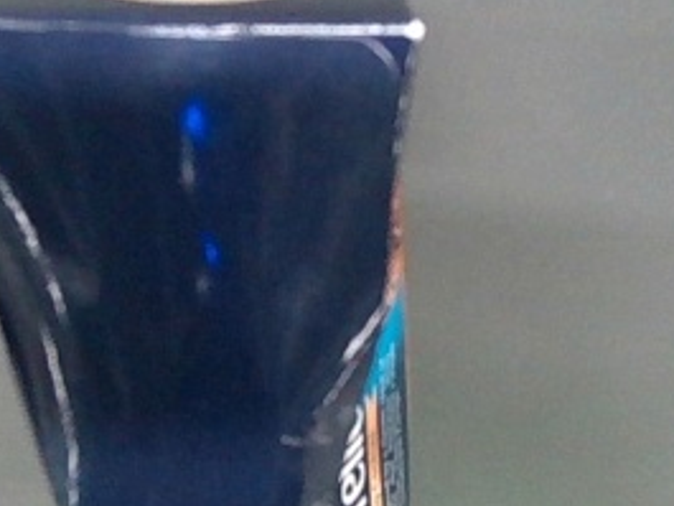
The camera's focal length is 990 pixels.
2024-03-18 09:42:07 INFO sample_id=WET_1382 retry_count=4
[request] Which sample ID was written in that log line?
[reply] The sample ID in the log line is WET_1382.
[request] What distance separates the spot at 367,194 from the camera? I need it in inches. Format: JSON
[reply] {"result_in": 3.2}
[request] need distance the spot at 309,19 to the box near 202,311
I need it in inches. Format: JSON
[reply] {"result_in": 1.0}
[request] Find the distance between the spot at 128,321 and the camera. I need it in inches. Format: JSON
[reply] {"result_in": 3.2}
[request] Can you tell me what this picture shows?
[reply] It shows a close-up of a shiny dark blue package with worn creases and a strip of teal, orange and white printing along one side, against a plain grayish background.
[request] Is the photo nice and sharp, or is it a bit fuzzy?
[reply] It's rather blurry and grainy, so fine details are hard to make out.
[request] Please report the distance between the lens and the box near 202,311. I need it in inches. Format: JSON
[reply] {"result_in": 3.2}
